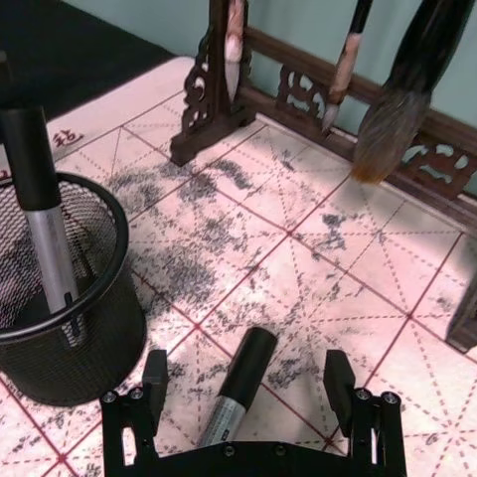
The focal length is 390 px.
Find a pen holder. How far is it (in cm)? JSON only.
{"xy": [81, 348], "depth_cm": 17.3}
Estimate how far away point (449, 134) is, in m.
0.217
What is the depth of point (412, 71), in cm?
18.7
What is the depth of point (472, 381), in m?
0.229
